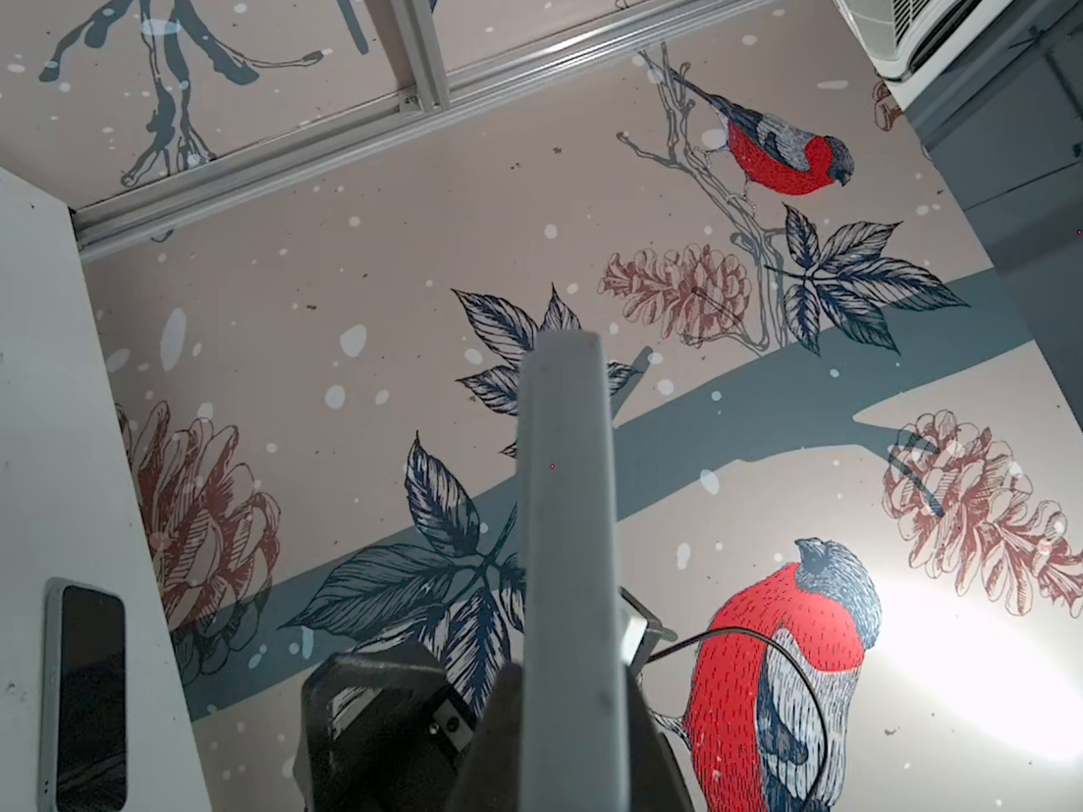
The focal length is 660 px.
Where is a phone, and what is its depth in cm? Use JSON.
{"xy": [82, 695], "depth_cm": 48.2}
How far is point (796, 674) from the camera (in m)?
0.670
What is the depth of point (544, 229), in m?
0.772
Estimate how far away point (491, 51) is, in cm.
78.8
